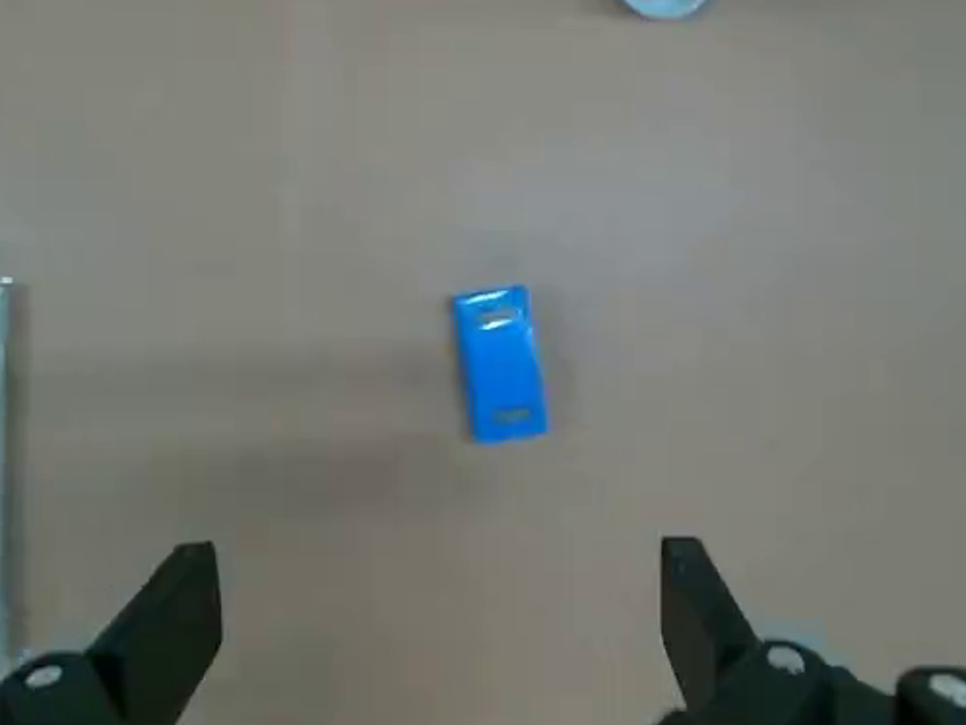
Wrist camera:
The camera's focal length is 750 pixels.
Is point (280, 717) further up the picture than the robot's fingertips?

no

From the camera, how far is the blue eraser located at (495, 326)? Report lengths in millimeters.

540

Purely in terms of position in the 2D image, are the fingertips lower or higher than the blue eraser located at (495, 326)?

lower

